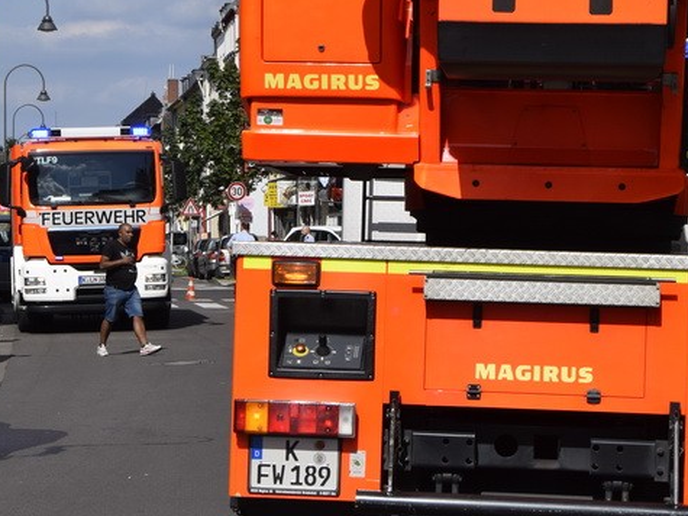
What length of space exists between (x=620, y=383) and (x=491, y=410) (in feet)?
1.70

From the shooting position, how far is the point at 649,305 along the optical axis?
24.2 feet

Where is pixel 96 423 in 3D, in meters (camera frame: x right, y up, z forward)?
(-2.18, -1.46, 17.21)

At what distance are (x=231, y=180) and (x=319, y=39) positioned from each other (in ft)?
225

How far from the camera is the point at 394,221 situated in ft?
29.8

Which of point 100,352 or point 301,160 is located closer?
point 301,160

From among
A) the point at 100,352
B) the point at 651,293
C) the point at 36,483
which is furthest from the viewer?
the point at 100,352

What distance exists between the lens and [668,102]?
8.12 m

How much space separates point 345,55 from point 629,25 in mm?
1352

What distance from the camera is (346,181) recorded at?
940 centimetres

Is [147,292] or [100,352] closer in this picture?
[100,352]

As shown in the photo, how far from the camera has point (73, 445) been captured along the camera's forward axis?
50.8 feet

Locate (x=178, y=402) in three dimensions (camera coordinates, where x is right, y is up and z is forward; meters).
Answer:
(-1.61, -1.41, 19.09)

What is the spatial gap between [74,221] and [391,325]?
943 inches

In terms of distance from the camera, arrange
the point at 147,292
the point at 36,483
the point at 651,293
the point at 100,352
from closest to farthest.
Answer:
the point at 651,293
the point at 36,483
the point at 100,352
the point at 147,292

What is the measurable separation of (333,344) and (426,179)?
3.48 ft

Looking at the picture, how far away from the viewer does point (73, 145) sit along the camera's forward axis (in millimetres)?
31566

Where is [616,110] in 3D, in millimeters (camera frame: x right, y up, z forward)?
(1142, 616, 8150)

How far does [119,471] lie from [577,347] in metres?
6.78

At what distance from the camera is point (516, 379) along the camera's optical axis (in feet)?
24.6

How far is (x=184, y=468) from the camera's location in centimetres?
1382

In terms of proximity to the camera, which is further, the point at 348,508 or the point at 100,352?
the point at 100,352

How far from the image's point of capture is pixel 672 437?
24.2ft
